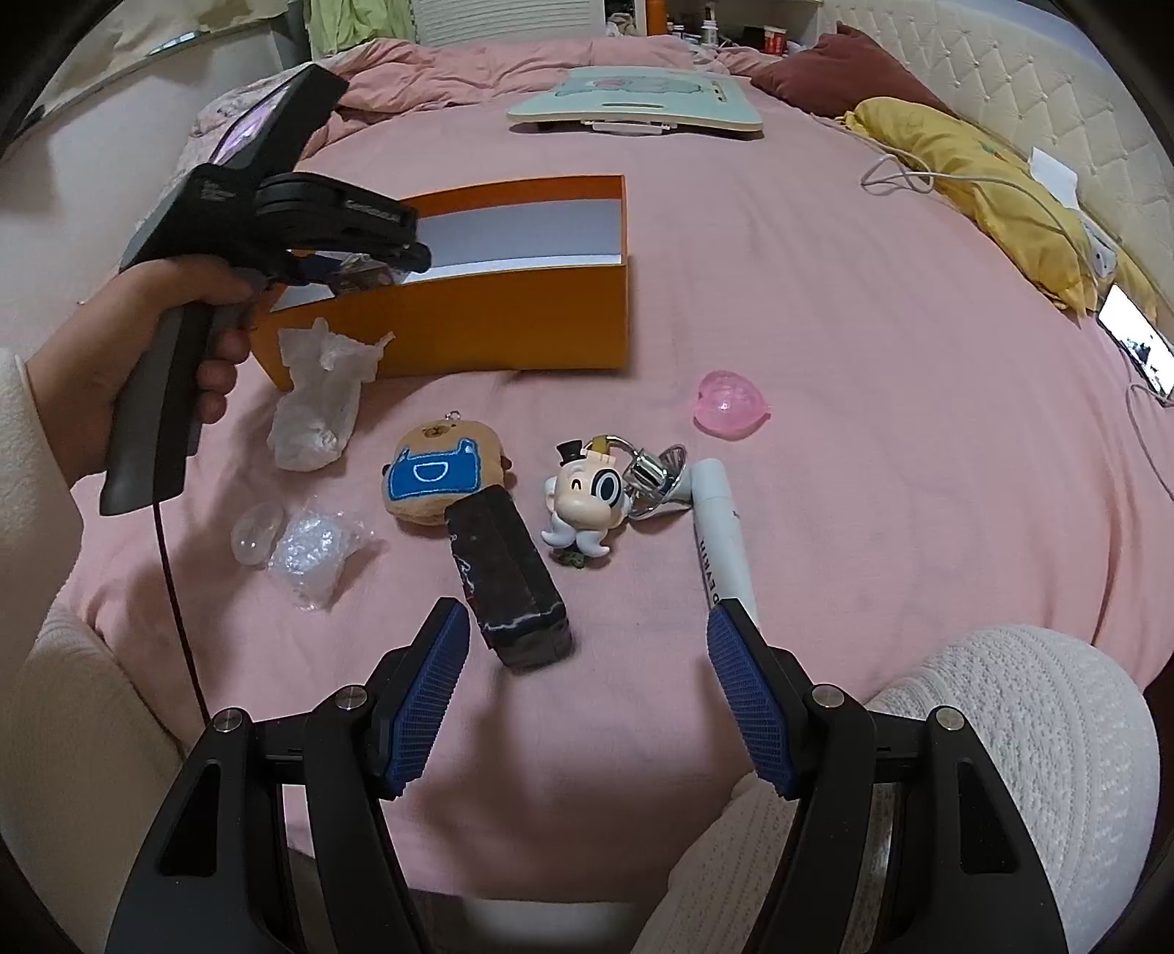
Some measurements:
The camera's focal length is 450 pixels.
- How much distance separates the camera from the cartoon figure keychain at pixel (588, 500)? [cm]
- I'd say 16.3 centimetres.
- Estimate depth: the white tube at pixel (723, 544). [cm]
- Around 15.8 centimetres.
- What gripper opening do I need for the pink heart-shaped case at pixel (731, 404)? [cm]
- That'd be about 3.7 centimetres.
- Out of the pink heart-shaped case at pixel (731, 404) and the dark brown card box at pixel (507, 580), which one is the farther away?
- The pink heart-shaped case is the farther one.
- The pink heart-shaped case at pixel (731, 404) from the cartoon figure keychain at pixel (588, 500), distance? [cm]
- Best guess: 9.5 centimetres.
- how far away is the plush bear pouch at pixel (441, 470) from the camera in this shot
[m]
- 0.171 metres, roughly.
